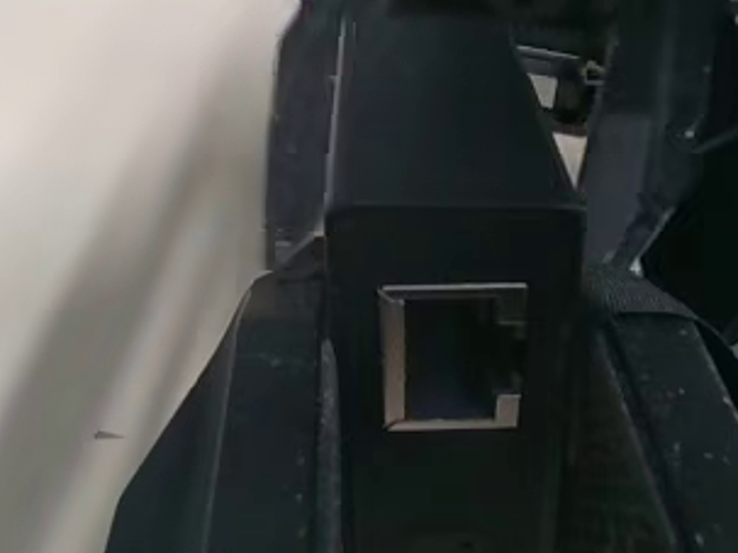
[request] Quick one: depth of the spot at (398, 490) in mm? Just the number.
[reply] 83
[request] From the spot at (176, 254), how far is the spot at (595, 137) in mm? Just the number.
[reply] 158
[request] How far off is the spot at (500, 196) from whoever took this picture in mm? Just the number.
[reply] 74
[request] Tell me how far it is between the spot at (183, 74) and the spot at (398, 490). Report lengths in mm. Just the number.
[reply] 290
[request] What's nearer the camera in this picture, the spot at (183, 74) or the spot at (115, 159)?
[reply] spot at (115, 159)
